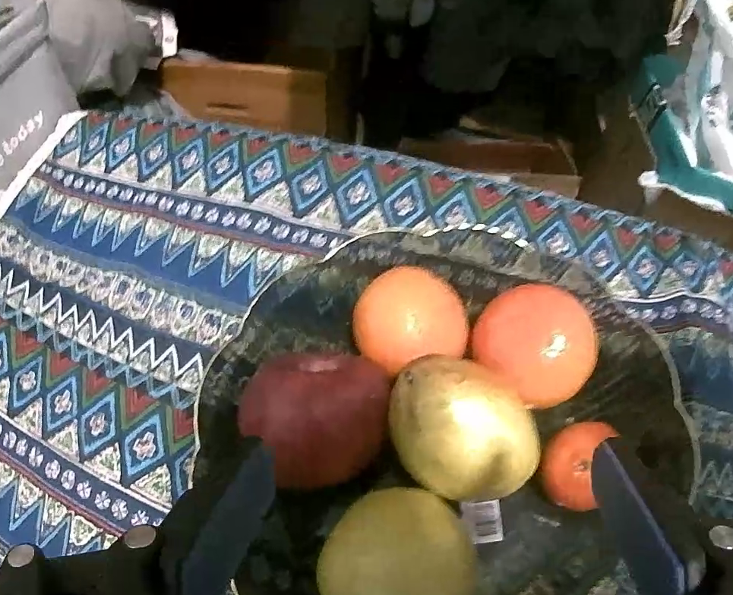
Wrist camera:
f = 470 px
> Between the red apple at pixel [317, 422] and the dark patterned bowl at pixel [655, 350], what's the distance (centimeters)? Answer in JSON.
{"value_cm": 17.5}
> Pick the farther one: the surface at [105, 250] or the red apple at pixel [317, 422]. Answer in JSON.
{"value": "surface at [105, 250]"}
> Can you measure the surface at [562, 170] to the surface at [525, 535] (centimeters)? Answer in JSON.
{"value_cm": 60.0}
> What's the depth to the dark patterned bowl at pixel [655, 350] (centimeters)? Answer in JSON.
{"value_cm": 21.0}
> the surface at [688, 585] further from lens than the surface at [562, 170]
Answer in JSON.
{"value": false}
> is the surface at [525, 535] more distant from the lens than the surface at [255, 87]
Answer in JSON.
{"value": false}
> I want to know how far the surface at [676, 503] is from the camera. In centimeters, please. Answer in JSON.
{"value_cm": 7.0}
